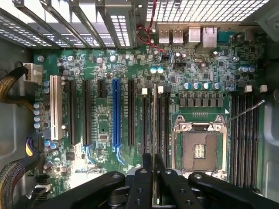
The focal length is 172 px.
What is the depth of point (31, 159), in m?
0.182
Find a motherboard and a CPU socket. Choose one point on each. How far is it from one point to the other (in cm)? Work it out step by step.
Motherboard: at (104, 126), depth ≈ 24.1 cm
CPU socket: at (199, 150), depth ≈ 24.0 cm
Offset in the image plane ≈ 13.7 cm
Depth offset = 24.1 − 24.0 = 0.1 cm
Straight-line distance = √(offset in the image plane² + depth offset²) = √(13.7² + 0.1²) = 13.7 cm
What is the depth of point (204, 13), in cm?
17.8
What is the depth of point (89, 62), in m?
0.237
